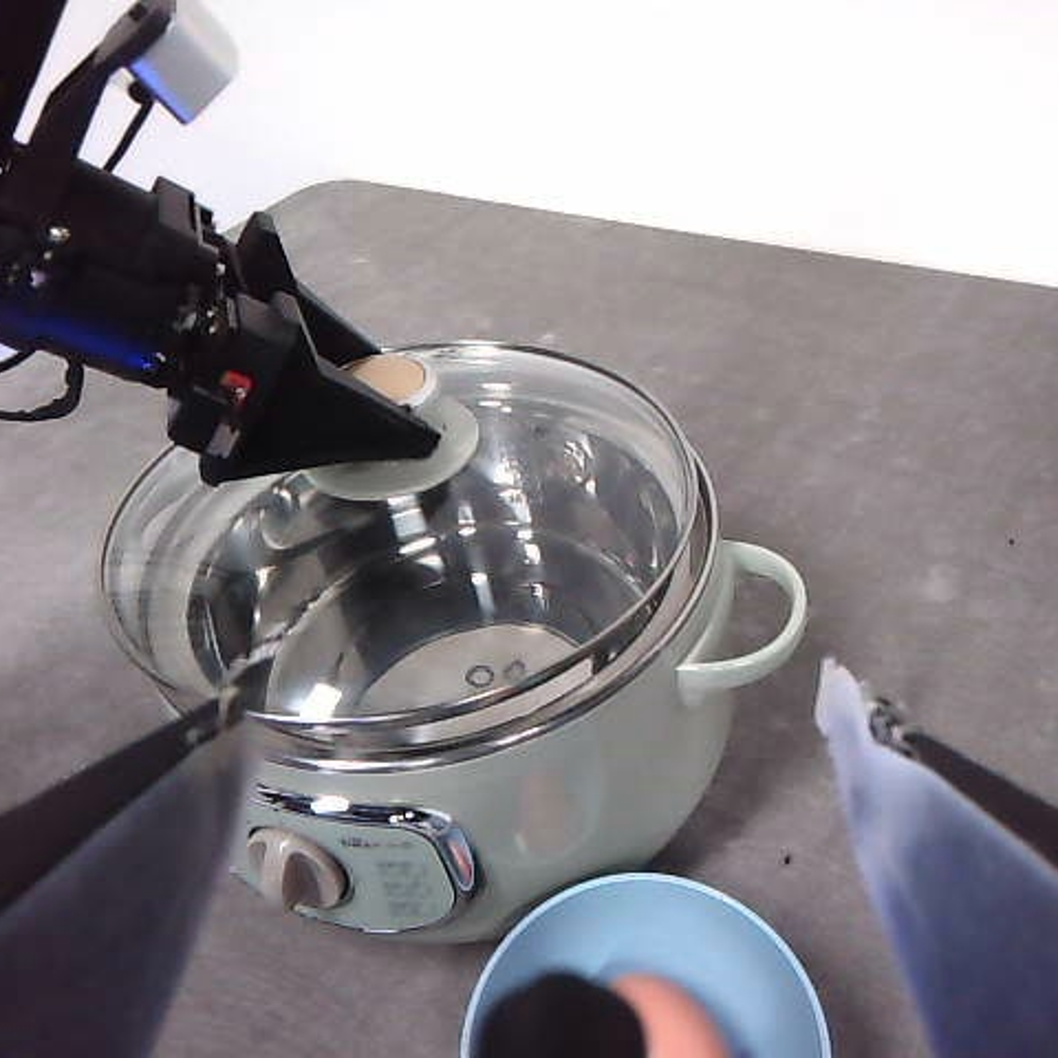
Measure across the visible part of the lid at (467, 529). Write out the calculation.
Physical size ≈ 23.3 cm
Edges: (147, 667), (681, 438)
Size in the image = √((681 - 147)² + (667 - 438)²) = 581 px
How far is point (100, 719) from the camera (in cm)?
53.6
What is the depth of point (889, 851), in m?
0.12
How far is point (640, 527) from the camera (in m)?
0.45
